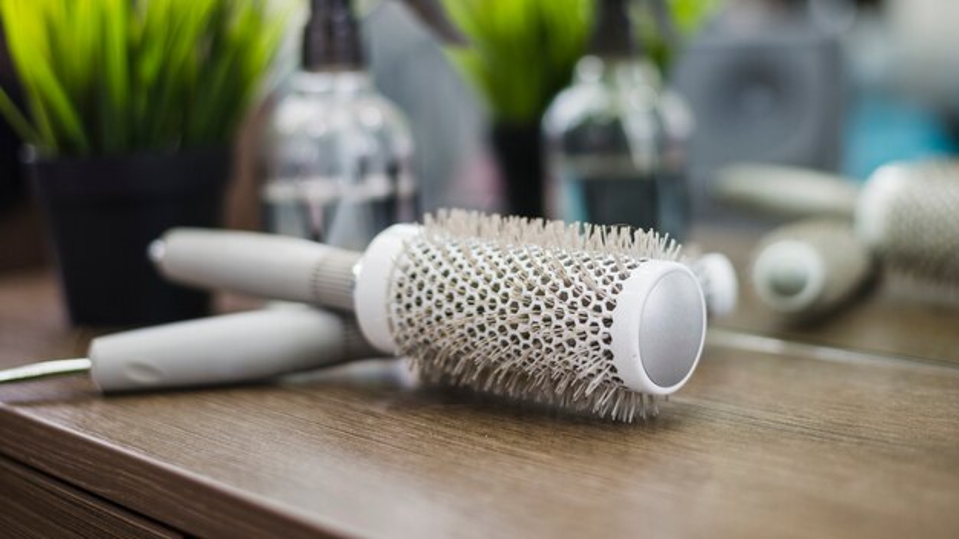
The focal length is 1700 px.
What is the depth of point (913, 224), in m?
0.772
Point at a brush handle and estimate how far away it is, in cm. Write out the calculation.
Location: (224, 349)
Edges: (92, 365), (359, 334)
Size in pixels = sqrt((359 - 92)^2 + (365 - 334)^2) = 269 px
Real size ≈ 10.3 cm
Distance = focal length * real size / size in pixels = 1700 * 10.3 / 269 = 65.1 cm
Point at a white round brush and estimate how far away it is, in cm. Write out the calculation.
Location: (489, 303)
Edges: (153, 253), (700, 336)
Size in pixels = sqrt((700 - 153)^2 + (336 - 253)^2) = 553 px
Real size ≈ 19.5 cm
Distance = focal length * real size / size in pixels = 1700 * 19.5 / 553 = 59.9 cm
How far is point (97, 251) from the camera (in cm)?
77.6
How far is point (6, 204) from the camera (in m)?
0.968
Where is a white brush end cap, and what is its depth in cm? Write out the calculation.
Location: (659, 328)
Edges: (650, 392), (668, 262)
Size in pixels = sqrt((668 - 650)^2 + (392 - 262)^2) = 131 px
Real size ≈ 4.4 cm
Distance = focal length * real size / size in pixels = 1700 * 4.4 / 131 = 57.1 cm
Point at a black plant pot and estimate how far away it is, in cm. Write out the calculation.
Location: (126, 228)
Edges: (72, 320), (173, 153)
Size in pixels = sqrt((173 - 72)^2 + (320 - 153)^2) = 195 px
Real size ≈ 8.9 cm
Distance = focal length * real size / size in pixels = 1700 * 8.9 / 195 = 77.6 cm
